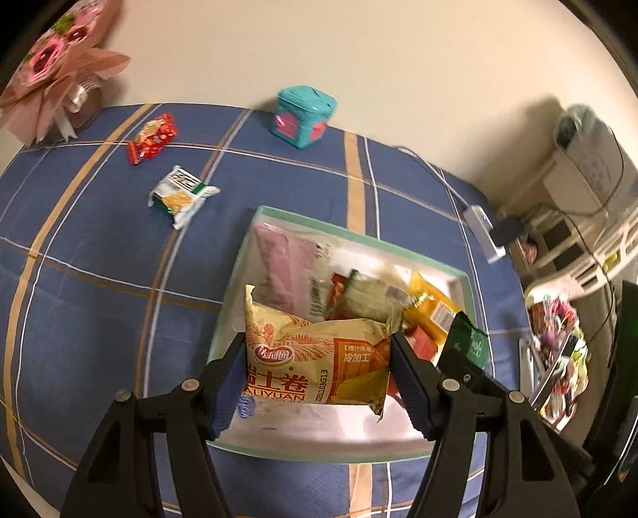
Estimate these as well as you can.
Need to know the nearer one: pixel (492, 186) or the teal toy box @ (303, 116).
a: pixel (492, 186) b: the teal toy box @ (303, 116)
-> b
How far is the red packet @ (152, 138) from me, looking through this camera?
a: 51.3 centimeters b: 25.4 centimeters c: 209.5 centimeters d: 103.6 centimeters
-> b
Pixel (201, 212) closer than 13 centimeters to the lens?
a: No b: Yes
-> a
